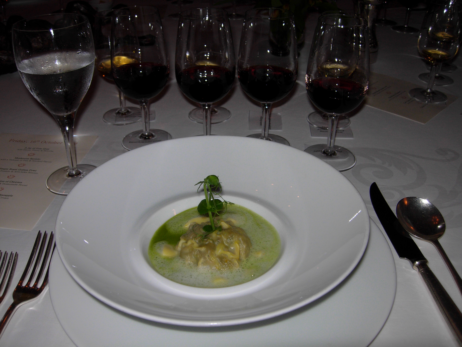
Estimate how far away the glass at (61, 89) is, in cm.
47.5
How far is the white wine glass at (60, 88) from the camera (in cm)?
47.5
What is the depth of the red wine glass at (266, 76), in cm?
54.8
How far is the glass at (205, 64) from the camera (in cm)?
54.5
